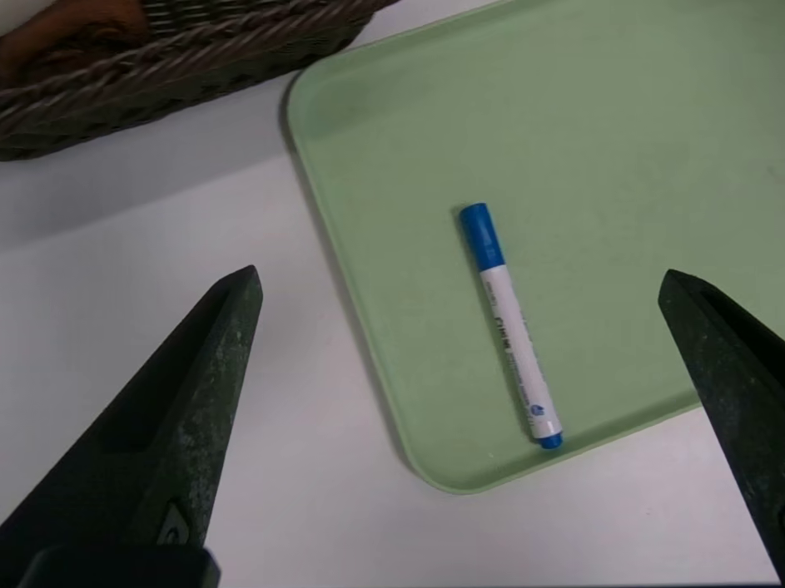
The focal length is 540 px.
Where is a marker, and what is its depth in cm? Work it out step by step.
Pixel: (510, 325)
Endpoints: (470, 205), (552, 449)
Span in pixels = √((552 - 470)² + (449 - 205)²) = 257 px
Physical span ≈ 14.5 cm
Depth = focal length × physical span / span in pixels = 540 × 14.5 / 257 = 30.5 cm
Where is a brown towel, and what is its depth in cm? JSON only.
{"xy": [69, 26], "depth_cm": 26.1}
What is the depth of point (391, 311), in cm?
31.7
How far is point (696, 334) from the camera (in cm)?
10.8
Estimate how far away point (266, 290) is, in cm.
32.0
